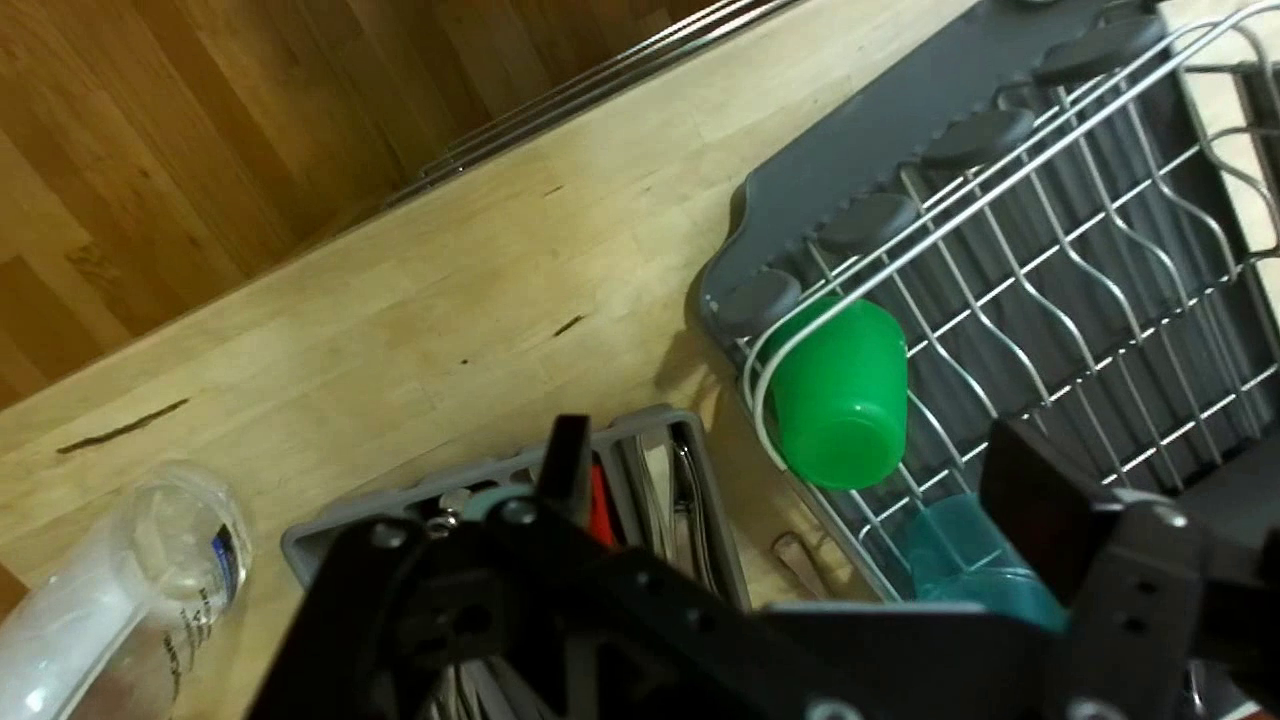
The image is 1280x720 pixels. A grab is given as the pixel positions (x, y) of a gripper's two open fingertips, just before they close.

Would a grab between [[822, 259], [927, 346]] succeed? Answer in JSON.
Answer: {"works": true}

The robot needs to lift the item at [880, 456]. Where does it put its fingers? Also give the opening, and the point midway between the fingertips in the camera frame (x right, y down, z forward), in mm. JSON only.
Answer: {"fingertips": [[807, 273], [924, 360]], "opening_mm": 85, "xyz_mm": [111, -22, 364]}

